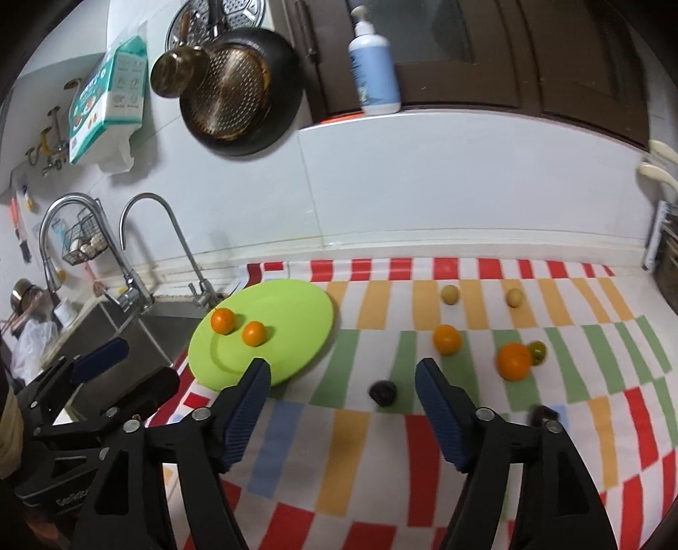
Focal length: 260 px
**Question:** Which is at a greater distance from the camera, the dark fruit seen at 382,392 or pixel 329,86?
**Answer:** pixel 329,86

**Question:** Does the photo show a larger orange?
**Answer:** yes

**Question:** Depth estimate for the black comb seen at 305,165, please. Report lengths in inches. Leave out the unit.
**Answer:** can't see any black comb

